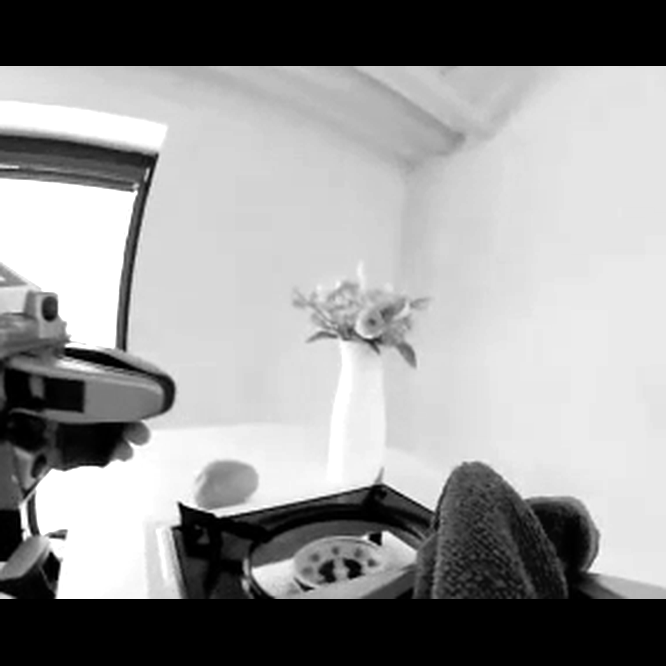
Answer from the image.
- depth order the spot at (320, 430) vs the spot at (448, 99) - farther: The spot at (448, 99)
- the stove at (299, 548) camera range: 250 mm
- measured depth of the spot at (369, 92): 1294 mm
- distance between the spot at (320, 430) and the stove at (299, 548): 668 mm
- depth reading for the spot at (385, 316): 505 mm
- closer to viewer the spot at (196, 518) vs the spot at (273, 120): The spot at (196, 518)
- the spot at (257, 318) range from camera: 1403 mm
